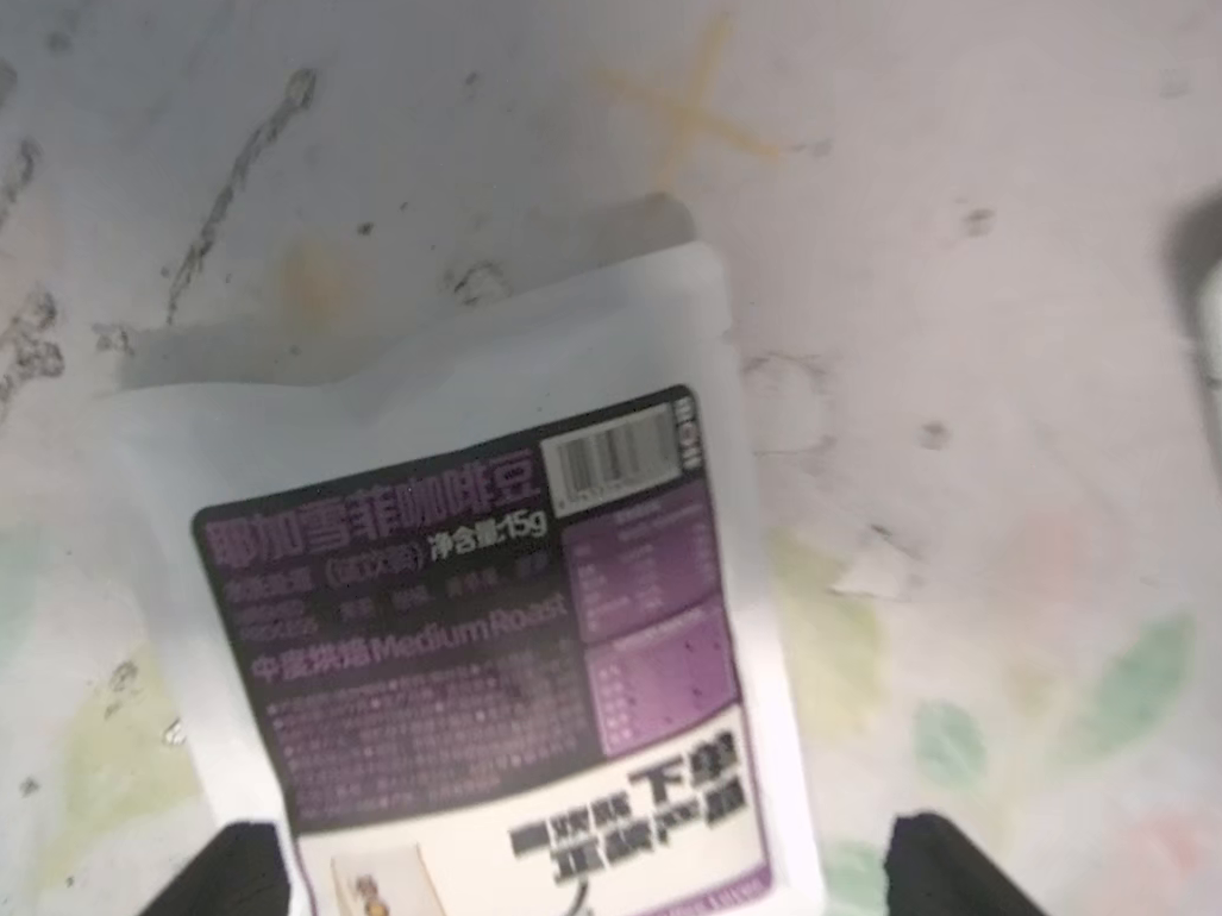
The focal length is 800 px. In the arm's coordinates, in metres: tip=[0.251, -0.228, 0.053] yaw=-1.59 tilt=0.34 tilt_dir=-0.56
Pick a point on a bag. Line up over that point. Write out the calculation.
Bag: pixel (459, 590)
Spot straight below the gripper: (533, 632)
Offset right in the image ≈ -0.013 m
Offset up in the image ≈ 0.009 m
Image right, in the arm's axes = (cos(yaw), sin(yaw)) = (cos(-1.59), sin(-1.59)) = (-0.019, -1.000)
Image up, in the arm's axes = (-sin(yaw), cos(yaw)) = (1.000, -0.019)
Move = offset right × image right + offset up × image up = -0.013 × (-0.019, -1.000) + 0.009 × (1.000, -0.019) = (0.009, 0.013) m
Goal = tip + move = (0.251, -0.228) + (0.009, 0.013) = (0.260, -0.215) m
Length of the move = √(0.009² + 0.013²) = 0.016 m
Lined up already (within 0.02 m)? 0.016 < 0.02, so yes
